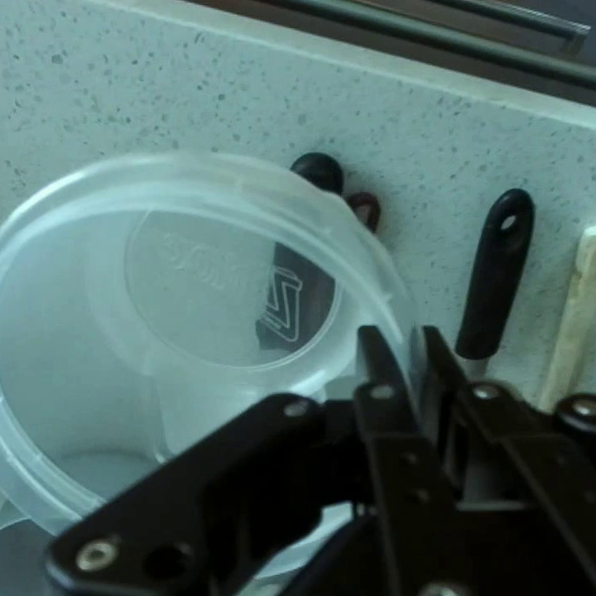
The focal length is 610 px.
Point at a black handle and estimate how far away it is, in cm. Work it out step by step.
Pixel: (498, 269)
Opposite edges: (472, 268), (520, 281)
Apparent size = √((520 - 472)² + (281 - 268)²) = 50 px
True size ≈ 2.7 cm
Distance = focal length · true size / apparent size = 610 · 2.7 / 50 = 32.9 cm
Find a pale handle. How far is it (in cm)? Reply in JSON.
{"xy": [584, 307], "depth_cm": 35.4}
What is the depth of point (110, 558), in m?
0.083
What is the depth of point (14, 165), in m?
0.315
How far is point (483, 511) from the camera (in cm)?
9.4
